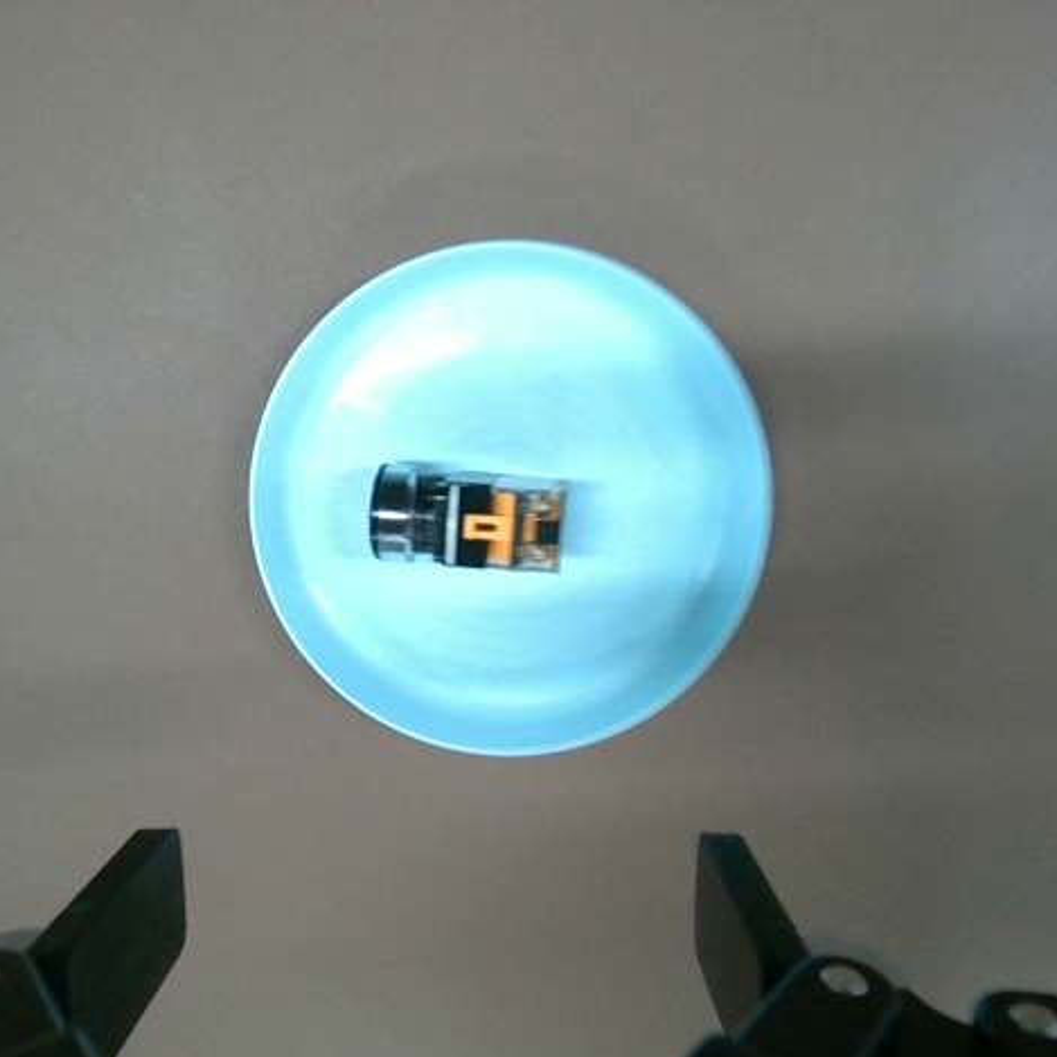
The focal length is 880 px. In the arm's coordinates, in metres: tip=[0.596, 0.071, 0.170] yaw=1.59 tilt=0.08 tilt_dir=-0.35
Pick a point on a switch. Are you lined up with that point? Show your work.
Switch: pixel (469, 519)
Spot straight below the gripper: (481, 636)
Error right in the image ≈ -0.001 m
Error up in the image ≈ 0.050 m
Image right, in the arm's axes = (cos(yaw), sin(yaw)) = (cos(1.59), sin(1.59)) = (-0.019, 1.000)
Image up, in the arm's axes = (-sin(yaw), cos(yaw)) = (-1.000, -0.019)
Move = error right × image right + error up × image up = -0.001 × (-0.019, 1.000) + 0.050 × (-1.000, -0.019) = (-0.050, -0.002) m
New position = tip + move = (0.596, 0.071) + (-0.050, -0.002) = (0.546, 0.069) m
Distance to move = √((-0.050)² + (-0.002)²) = 0.050 m
Lined up (within 0.02 m)? 0.050 ≥ 0.02, so no
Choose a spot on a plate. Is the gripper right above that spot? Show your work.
Plate: pixel (668, 609)
Spot straight below the gripper: (481, 636)
Error right in the image ≈ 0.071 m
Error up in the image ≈ 0.011 m
Image right, in the arm's axes = (cos(yaw), sin(yaw)) = (cos(1.59), sin(1.59)) = (-0.019, 1.000)
Image up, in the arm's axes = (-sin(yaw), cos(yaw)) = (-1.000, -0.019)
Move = error right × image right + error up × image up = 0.071 × (-0.019, 1.000) + 0.011 × (-1.000, -0.019) = (-0.012, 0.071) m
New position = tip + move = (0.596, 0.071) + (-0.012, 0.071) = (0.584, 0.142) m
Distance to move = √((-0.012)² + 0.071²) = 0.072 m
Lined up (within 0.02 m)? 0.072 ≥ 0.02, so no
